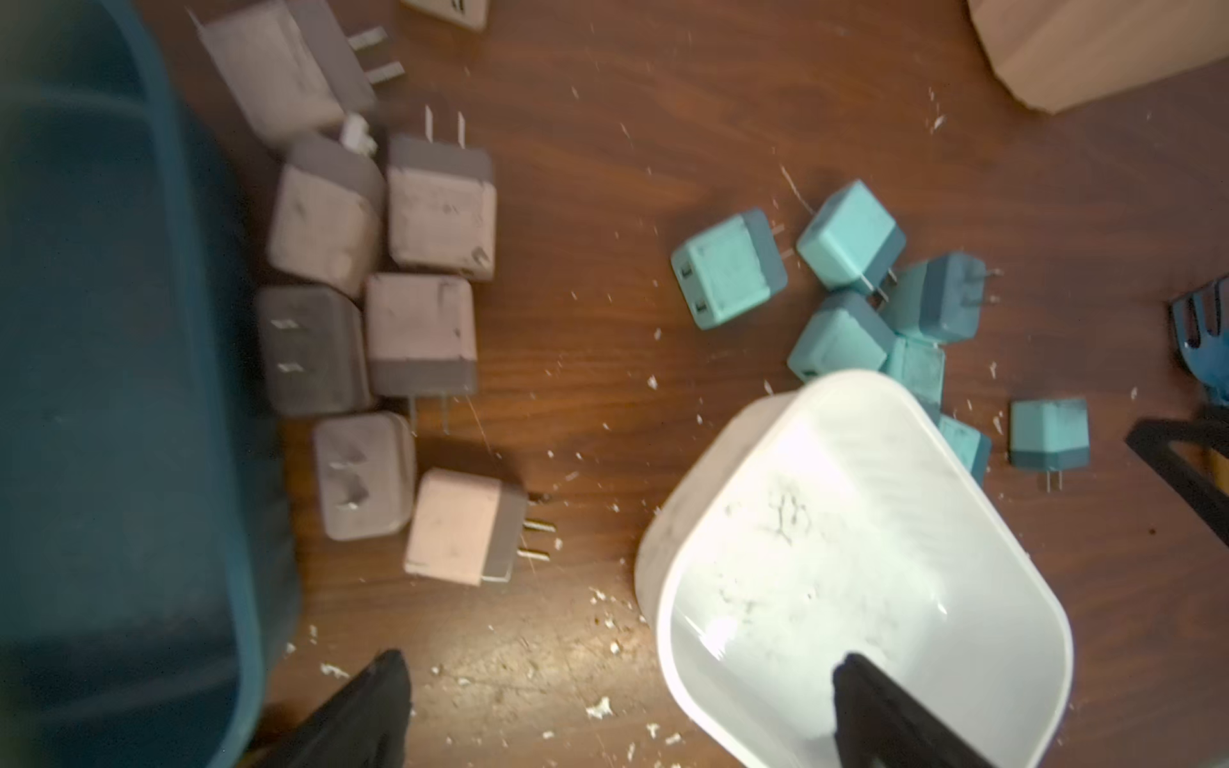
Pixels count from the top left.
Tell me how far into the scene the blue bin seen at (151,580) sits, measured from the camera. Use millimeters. 170
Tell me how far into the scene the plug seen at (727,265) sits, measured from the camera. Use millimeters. 208
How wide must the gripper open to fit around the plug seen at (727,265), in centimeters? 5.0
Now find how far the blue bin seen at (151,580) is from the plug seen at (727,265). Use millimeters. 273
